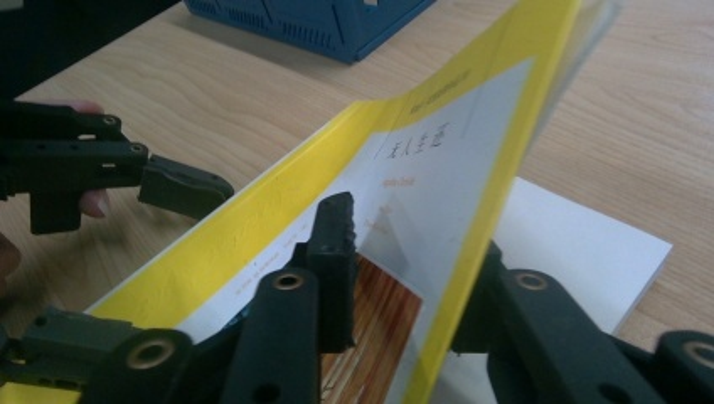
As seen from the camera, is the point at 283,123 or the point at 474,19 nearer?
the point at 283,123

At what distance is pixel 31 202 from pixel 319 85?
0.536 ft

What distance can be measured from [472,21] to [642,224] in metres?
0.173

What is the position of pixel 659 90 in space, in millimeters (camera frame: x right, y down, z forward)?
(142, -52, 170)

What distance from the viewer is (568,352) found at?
5.2cm

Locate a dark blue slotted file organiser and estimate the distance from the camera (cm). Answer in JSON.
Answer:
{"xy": [337, 21], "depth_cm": 22.5}

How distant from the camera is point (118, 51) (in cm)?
37.5

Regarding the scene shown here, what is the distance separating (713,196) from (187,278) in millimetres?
203

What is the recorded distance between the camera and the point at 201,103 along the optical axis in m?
0.265

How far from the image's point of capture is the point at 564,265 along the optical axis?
132 millimetres

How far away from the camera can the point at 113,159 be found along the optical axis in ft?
0.522

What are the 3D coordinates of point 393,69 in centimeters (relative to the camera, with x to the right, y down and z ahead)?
(2.3, -8.3, 23.2)

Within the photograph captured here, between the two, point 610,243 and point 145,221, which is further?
point 145,221

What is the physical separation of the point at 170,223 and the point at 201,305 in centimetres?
7.6

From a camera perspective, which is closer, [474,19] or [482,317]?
[482,317]

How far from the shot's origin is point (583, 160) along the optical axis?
0.157 m

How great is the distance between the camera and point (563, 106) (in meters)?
0.178

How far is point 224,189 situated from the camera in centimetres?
17.3
